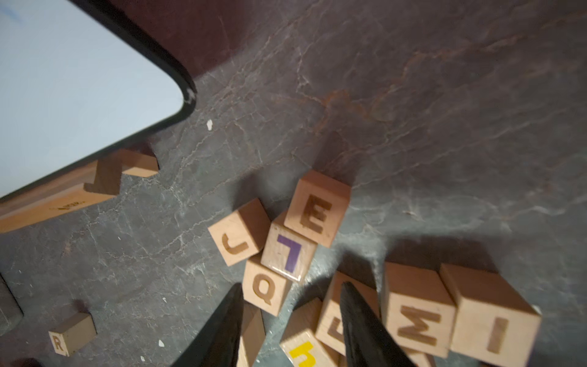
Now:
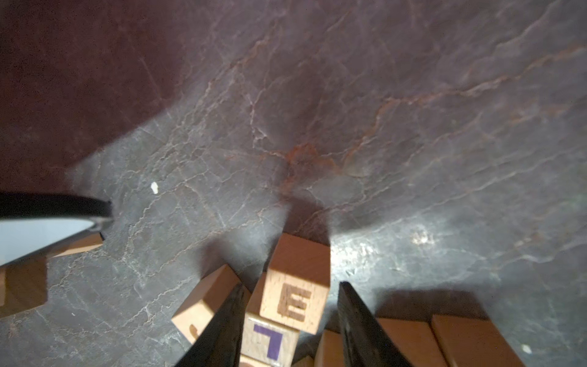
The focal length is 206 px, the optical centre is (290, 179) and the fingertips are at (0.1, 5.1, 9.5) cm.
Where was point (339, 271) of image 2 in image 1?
[356, 212]
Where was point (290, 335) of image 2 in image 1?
[308, 247]
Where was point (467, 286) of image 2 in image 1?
[477, 235]
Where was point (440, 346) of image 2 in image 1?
[448, 292]
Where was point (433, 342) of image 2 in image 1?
[442, 287]
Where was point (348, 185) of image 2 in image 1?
[373, 128]
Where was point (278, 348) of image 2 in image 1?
[296, 260]
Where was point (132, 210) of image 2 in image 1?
[187, 144]
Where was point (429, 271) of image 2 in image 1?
[441, 217]
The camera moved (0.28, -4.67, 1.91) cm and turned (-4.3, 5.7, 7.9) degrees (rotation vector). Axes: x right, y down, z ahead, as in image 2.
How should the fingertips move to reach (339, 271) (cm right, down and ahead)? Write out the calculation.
In image 1: (356, 212)
Lens distortion: small
With the camera's turn undone = (356, 212) rotated by (4.3, -5.7, -7.9) degrees = (336, 188)
Shift in y = 188 - 271 = -83 px
Pixels from centre = 188 - 179 = 9 px
Depth = (focal length × move down - pixels from centre × move ahead) / shift = (206 × (-4.67) - 9 × 1.91) / (-83) = (-962.02 - 17.19) / (-83) = -979.21 / (-83) = 11.8 cm
Right of the camera ≈ 2.8 cm
Down from the camera ≈ 4.9 cm
Offset = (right, down, depth) - fingertips = (2.8, 4.9, 11.8) - (0.1, 5.1, 9.5) = (2.7, -0.2, 2.3) cm
Between the fingers? no
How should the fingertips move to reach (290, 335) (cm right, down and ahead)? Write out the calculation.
In image 1: (308, 247)
Lens distortion: small
With the camera's turn undone = (308, 247) rotated by (4.3, -5.7, -7.9) degrees = (295, 228)
Shift in y = 228 - 335 = -107 px
Pixels from centre = 228 - 179 = 49 px
Depth = (focal length × move down - pixels from centre × move ahead) / shift = (206 × (-4.67) - 49 × 1.91) / (-107) = (-962.02 - 93.59) / (-107) = -1055.61 / (-107) = 9.9 cm
Right of the camera ≈ 0.0 cm
Down from the camera ≈ 7.0 cm
Offset = (right, down, depth) - fingertips = (0.0, 7.0, 9.9) - (0.1, 5.1, 9.5) = (-0.1, 1.9, 0.4) cm
Between the fingers? no
